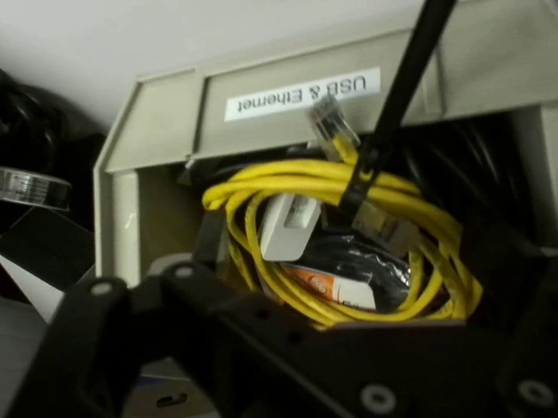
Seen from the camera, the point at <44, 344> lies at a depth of 87 millimetres.
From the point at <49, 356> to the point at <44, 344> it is 4 millimetres.
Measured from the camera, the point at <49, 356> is 84 millimetres away.
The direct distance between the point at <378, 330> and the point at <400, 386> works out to 18 millimetres.
